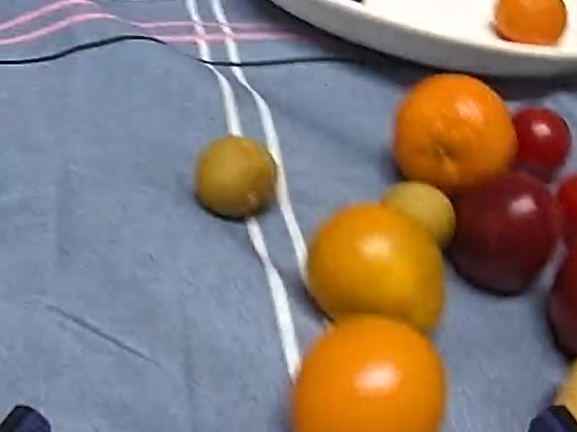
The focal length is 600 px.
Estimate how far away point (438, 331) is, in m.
0.17
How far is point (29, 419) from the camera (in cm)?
10.0
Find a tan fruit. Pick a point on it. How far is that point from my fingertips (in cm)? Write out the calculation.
Where the fingertips would meet: at (285, 395), depth ≈ 13.1 cm
Tan fruit: at (236, 169), depth ≈ 18.7 cm
Ahead = object depth − fingertip depth = 18.7 − 13.1 = 5.6 cm
Right of the fingertips ≈ -1.6 cm
Down from the fingertips ≈ -5.7 cm
Distance = √(ahead² + right² + down²) = √(5.6² + (-1.6)² + (-5.7)²) = 8.1 cm
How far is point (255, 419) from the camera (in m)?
0.15
